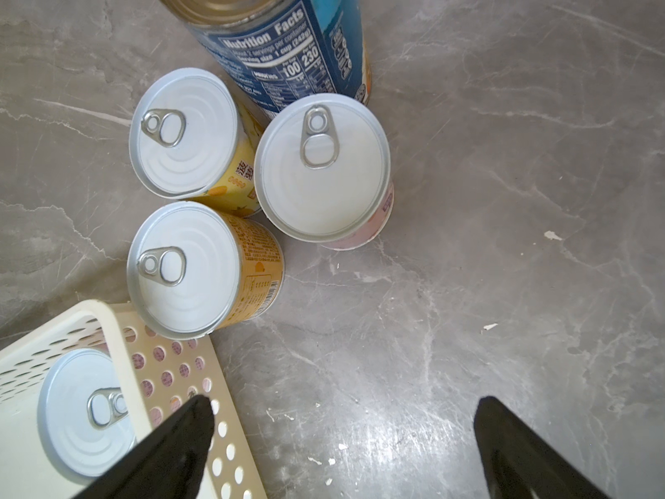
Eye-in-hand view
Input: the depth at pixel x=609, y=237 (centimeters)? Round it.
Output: 17 cm.
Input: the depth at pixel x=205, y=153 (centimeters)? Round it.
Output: 17 cm.
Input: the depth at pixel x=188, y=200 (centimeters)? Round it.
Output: 17 cm.
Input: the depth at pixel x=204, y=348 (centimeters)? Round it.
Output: 21 cm.
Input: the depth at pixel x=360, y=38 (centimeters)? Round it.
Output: 16 cm.
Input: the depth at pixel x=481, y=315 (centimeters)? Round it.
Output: 19 cm.
